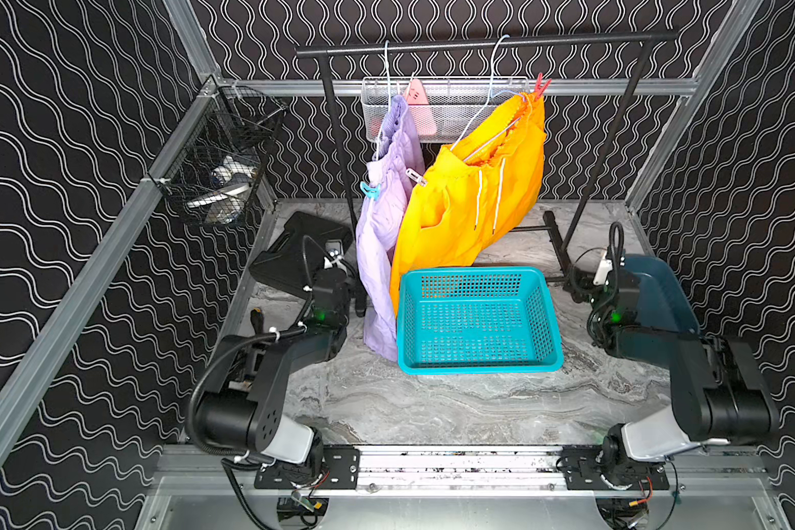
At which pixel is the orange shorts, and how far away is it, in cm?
(475, 194), 80.1 cm
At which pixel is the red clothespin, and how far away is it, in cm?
(540, 89), 79.1 cm
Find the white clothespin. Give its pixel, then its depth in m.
(409, 172), 0.629 m
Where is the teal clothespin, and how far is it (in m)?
(369, 191), 0.575 m
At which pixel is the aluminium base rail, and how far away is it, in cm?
(402, 488), 75.0 cm
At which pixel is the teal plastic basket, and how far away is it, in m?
(452, 320), 0.972 m
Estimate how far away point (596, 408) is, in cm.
83.9
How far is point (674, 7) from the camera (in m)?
0.831
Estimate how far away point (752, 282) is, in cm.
78.8
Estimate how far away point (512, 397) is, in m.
0.855
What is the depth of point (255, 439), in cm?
43.8
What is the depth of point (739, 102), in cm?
83.4
